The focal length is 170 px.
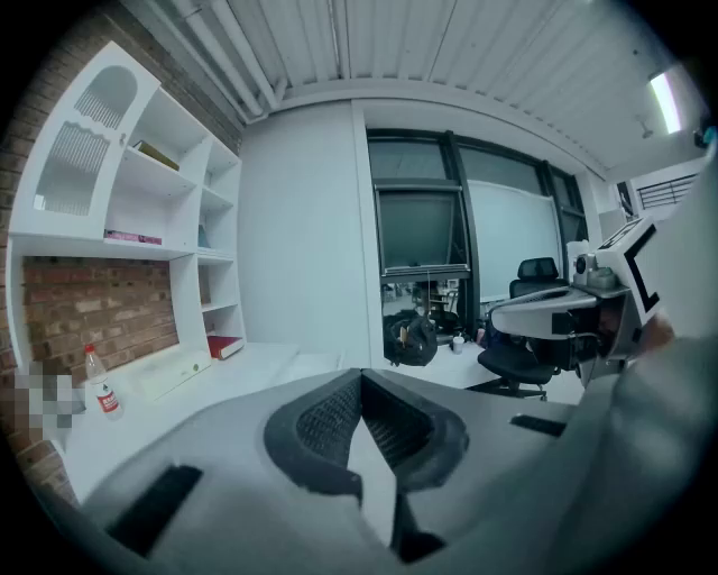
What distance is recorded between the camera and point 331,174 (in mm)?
1122

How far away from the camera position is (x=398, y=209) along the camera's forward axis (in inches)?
59.89

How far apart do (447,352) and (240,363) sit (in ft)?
4.884

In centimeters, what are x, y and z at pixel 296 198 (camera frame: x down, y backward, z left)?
(-65.2, -112.4, 46.1)

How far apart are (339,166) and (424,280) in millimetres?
1163

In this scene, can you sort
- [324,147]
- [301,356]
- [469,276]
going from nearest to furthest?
[301,356]
[324,147]
[469,276]

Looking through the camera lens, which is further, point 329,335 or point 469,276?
point 469,276

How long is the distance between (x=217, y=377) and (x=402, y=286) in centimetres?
147.4

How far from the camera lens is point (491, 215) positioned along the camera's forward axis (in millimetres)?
1440

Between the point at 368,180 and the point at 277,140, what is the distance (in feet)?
2.965

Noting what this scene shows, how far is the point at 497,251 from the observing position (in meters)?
1.455

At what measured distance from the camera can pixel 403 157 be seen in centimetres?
149.8

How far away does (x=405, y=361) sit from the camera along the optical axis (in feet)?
4.028

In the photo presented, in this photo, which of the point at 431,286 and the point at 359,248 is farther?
the point at 431,286

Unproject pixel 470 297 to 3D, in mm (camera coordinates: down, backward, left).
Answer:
(101, -1459, -1071)

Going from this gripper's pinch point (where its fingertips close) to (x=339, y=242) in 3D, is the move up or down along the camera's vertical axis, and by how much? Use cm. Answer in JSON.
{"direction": "up", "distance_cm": 36.3}

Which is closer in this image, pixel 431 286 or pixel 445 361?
pixel 445 361

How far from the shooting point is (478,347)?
4.282 feet

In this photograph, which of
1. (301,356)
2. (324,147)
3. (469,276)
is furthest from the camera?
(469,276)

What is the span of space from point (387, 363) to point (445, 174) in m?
1.970

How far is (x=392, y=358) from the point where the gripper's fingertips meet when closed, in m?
1.301

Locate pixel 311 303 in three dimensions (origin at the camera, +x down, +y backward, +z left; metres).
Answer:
(0.121, -1.162, 0.338)

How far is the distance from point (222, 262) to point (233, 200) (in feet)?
1.265

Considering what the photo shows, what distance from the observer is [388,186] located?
1.387 meters

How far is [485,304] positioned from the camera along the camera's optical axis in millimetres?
1437

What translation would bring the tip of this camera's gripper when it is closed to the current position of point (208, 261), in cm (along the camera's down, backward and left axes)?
(-18.5, -59.1, 79.1)

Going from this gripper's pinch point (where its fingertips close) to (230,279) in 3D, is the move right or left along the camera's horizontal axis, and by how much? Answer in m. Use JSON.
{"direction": "left", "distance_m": 0.750}
